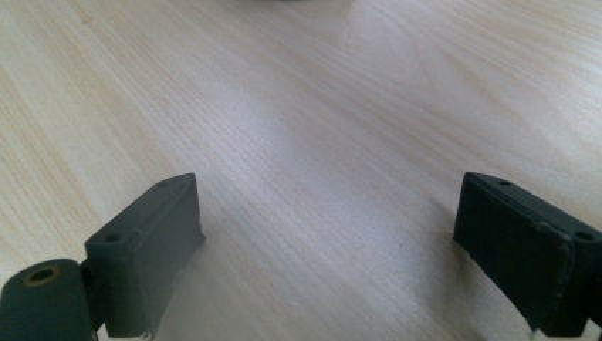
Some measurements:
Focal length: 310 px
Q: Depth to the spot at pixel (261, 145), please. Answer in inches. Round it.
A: 5
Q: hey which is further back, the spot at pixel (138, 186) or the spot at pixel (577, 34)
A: spot at pixel (577, 34)
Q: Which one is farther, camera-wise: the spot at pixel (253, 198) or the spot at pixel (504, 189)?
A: spot at pixel (253, 198)
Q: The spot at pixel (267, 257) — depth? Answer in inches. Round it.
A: 4
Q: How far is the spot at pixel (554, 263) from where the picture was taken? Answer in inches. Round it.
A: 2
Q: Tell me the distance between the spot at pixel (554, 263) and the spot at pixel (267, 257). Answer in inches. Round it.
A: 3
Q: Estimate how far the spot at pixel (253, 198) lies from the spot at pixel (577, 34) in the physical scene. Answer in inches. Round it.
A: 7
